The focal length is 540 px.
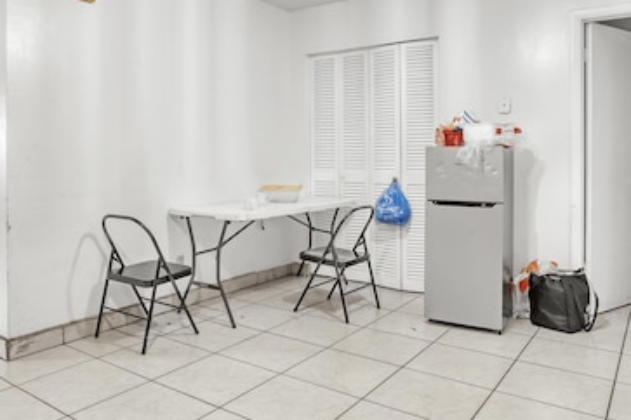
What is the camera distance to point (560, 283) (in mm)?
3943

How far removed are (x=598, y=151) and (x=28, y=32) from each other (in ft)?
13.2

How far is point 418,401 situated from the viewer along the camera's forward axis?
2830mm

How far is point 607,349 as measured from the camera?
3.65m

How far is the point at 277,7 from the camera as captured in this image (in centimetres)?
510

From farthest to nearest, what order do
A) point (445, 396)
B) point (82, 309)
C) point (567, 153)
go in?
1. point (567, 153)
2. point (82, 309)
3. point (445, 396)

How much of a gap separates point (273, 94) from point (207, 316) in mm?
2212

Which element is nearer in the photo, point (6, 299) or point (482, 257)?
point (6, 299)

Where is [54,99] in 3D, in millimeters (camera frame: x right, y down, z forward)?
(-1640, -690, 3207)

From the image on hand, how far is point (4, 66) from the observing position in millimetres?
2940

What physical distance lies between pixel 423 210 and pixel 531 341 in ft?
4.52

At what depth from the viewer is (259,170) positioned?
5.00 metres

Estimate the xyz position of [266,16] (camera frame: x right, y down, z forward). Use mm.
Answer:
(-468, -1842, 4977)

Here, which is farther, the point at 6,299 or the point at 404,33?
the point at 404,33

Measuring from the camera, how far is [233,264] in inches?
187

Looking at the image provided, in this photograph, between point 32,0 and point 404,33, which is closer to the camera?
point 32,0

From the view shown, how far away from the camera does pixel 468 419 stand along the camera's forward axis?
268 cm

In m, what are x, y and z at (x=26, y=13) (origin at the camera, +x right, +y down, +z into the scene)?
(-1.74, -1.19, 3.01)

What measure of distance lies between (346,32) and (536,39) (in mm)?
1610

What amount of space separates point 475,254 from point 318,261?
109 cm

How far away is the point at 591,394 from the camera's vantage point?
2.99m

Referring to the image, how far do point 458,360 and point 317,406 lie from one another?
1.06 metres

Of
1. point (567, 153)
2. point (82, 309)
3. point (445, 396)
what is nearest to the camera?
point (445, 396)
